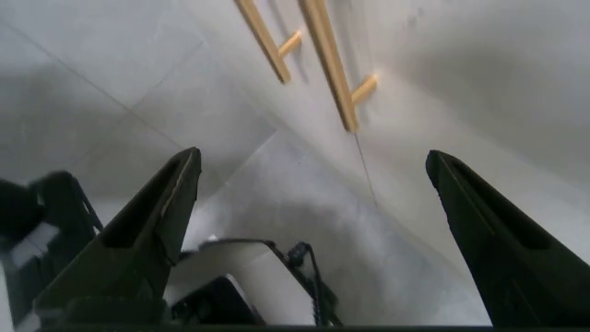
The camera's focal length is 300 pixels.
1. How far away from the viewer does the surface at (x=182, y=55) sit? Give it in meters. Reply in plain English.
Along the camera's viewing axis, the surface at (x=182, y=55) is 0.619 meters out.
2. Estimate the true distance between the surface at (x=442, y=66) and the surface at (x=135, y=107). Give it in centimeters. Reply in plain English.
A string stretched from the surface at (x=442, y=66) to the surface at (x=135, y=107) would measure 63.1 centimeters.
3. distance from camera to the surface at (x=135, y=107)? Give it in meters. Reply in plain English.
The surface at (x=135, y=107) has a depth from the camera of 0.626 meters.
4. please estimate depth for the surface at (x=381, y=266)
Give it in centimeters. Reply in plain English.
From where the picture was taken, the surface at (x=381, y=266) is about 69.9 centimeters away.
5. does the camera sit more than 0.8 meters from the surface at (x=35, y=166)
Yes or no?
no
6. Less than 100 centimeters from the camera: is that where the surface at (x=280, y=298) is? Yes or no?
yes
